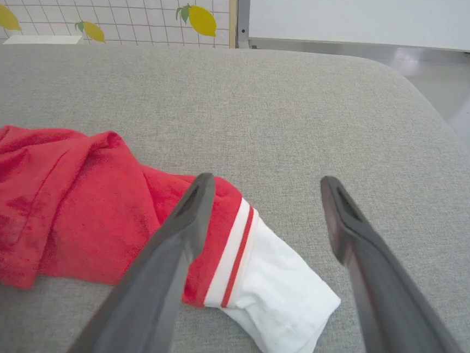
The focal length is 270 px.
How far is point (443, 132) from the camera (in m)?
0.327
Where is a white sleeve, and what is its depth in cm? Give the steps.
Position in the image: (279, 295)
Endpoints: (244, 329), (302, 260)
Apparent size = sqrt((302 - 244)^2 + (329 - 260)^2) = 90 px
Actual size: about 5.6 cm
Depth = focal length * actual size / apparent size = 270 * 5.6 / 90 = 16.8 cm
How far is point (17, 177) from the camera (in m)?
0.172
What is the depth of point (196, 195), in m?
0.094
